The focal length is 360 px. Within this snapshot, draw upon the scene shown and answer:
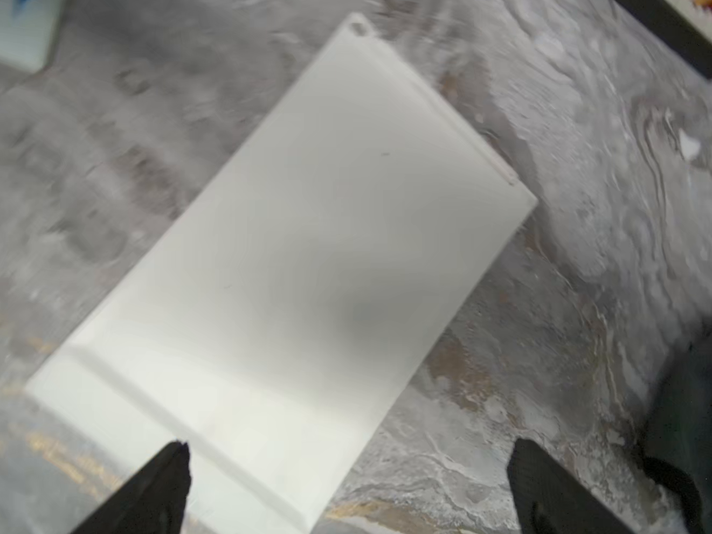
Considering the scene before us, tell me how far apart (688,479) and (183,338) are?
33.1 centimetres

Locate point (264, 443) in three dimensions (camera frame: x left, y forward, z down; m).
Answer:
(0.050, 0.199, 0.089)

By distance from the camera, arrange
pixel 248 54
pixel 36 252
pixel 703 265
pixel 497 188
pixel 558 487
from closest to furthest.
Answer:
pixel 558 487
pixel 36 252
pixel 248 54
pixel 497 188
pixel 703 265

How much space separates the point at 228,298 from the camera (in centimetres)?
19.7

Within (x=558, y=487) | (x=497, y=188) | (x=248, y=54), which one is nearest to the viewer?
(x=558, y=487)

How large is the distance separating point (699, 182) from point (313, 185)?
1.025 feet

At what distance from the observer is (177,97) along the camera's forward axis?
0.196 meters

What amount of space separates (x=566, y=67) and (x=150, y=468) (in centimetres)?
32.5

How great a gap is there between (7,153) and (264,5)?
0.151m

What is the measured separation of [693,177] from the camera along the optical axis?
28.7cm

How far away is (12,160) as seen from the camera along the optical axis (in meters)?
0.175

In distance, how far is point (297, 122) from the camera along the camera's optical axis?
0.693ft

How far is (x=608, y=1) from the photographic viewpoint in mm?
279

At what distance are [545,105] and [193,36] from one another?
0.233 metres

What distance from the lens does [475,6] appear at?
247 millimetres

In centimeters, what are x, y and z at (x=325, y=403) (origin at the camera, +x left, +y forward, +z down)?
(1.8, 20.8, 7.2)

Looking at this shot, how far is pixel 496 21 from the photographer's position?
25.1 cm

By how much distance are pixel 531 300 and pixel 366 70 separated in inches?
6.99

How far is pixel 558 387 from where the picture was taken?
249 mm

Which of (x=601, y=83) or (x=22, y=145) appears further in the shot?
(x=601, y=83)

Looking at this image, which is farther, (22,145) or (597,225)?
(597,225)

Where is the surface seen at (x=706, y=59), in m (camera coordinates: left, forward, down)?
(-0.282, 0.285, -0.156)

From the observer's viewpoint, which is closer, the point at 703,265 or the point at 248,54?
the point at 248,54
